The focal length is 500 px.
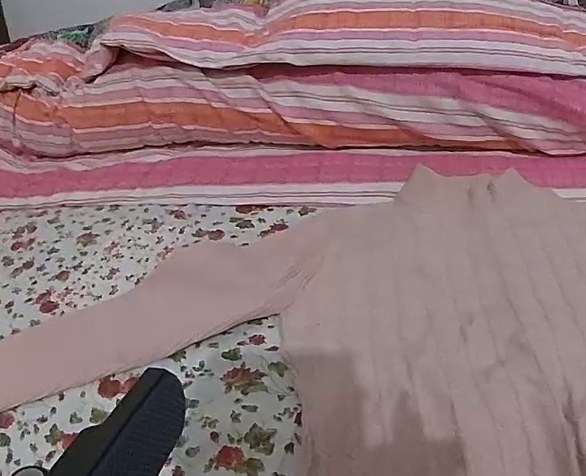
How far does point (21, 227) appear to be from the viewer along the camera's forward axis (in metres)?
0.640

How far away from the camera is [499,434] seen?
30.0cm

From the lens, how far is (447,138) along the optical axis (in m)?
0.606

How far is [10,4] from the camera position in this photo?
1.047 metres

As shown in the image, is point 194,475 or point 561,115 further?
point 561,115

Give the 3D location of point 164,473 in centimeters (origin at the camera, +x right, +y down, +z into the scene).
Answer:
(-9.7, 16.5, 32.2)

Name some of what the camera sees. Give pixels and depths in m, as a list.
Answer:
- pale pink ribbed knit sweater (483,382): 0.337 m
- floral bedsheet (207,447): 0.335 m
- rolled pink striped quilt (369,89): 0.597 m

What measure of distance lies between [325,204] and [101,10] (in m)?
0.773

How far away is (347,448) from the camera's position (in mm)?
319

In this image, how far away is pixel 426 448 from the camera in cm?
30.7

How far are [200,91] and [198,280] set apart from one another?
0.287 m

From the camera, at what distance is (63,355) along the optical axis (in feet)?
1.386

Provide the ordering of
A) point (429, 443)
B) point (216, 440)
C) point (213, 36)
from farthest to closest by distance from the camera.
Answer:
1. point (213, 36)
2. point (216, 440)
3. point (429, 443)

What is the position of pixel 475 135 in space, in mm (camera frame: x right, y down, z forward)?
(228, -131, 594)

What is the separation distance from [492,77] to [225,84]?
0.344 meters

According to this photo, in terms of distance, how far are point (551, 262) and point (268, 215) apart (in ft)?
1.051

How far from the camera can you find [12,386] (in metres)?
0.397

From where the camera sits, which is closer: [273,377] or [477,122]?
[273,377]
